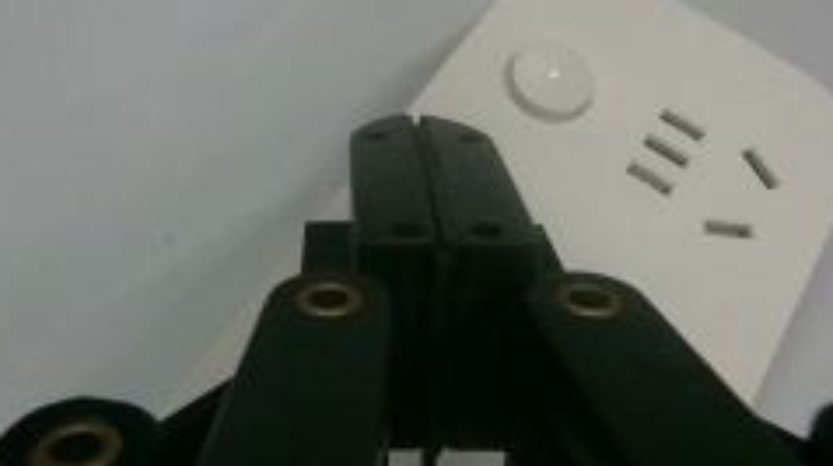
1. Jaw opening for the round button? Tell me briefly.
1.5 centimeters wide.
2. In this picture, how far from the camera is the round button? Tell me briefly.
About 12.8 centimeters.
